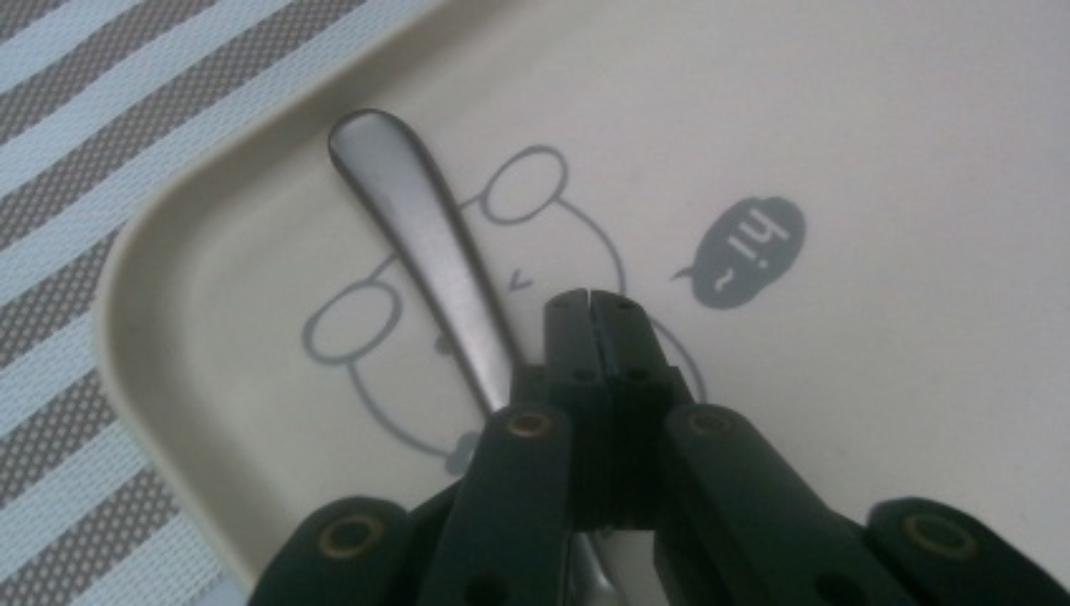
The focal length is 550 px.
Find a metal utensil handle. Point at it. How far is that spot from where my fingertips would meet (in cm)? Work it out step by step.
Where the fingertips would meet: at (582, 339), depth ≈ 11.4 cm
Metal utensil handle: at (420, 253), depth ≈ 11.4 cm
Ahead = object depth - fingertip depth = 11.4 - 11.4 = 0.0 cm
Right of the fingertips ≈ -3.3 cm
Down from the fingertips ≈ -1.8 cm
Total distance = √(ahead² + right² + down²) = √(0.0² + (-3.3)² + (-1.8)²) = 3.8 cm
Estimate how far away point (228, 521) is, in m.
0.095
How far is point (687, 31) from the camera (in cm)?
13.2
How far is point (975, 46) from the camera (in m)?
0.136
